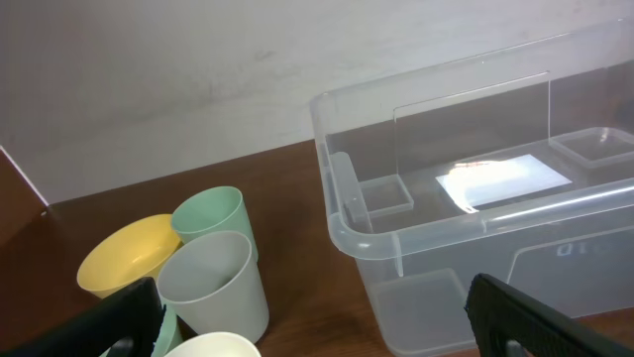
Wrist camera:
If you pull the green cup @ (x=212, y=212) toward the centre of the photo, on which side of it are you, right or left?
Answer:
right
Relative to the green cup, which way, right or left in the camera view, is the gripper's sideways misalignment?
Answer:
right
Facing the lens head-on, would the container @ (x=476, y=145) be off to your right or left?
Answer:
left
